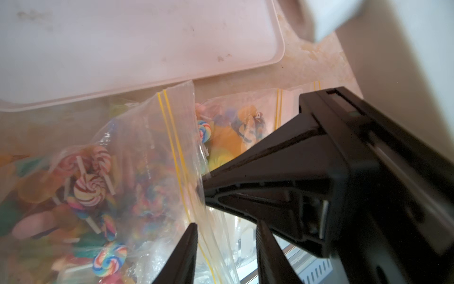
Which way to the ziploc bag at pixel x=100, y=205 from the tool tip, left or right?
left
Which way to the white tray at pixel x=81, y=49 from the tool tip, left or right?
left
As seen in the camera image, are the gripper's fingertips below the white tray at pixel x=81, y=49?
Yes
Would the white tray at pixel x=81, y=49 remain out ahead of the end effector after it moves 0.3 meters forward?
No
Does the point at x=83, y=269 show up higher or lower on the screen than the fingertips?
Lower
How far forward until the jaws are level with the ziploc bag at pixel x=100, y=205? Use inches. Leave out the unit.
1.2
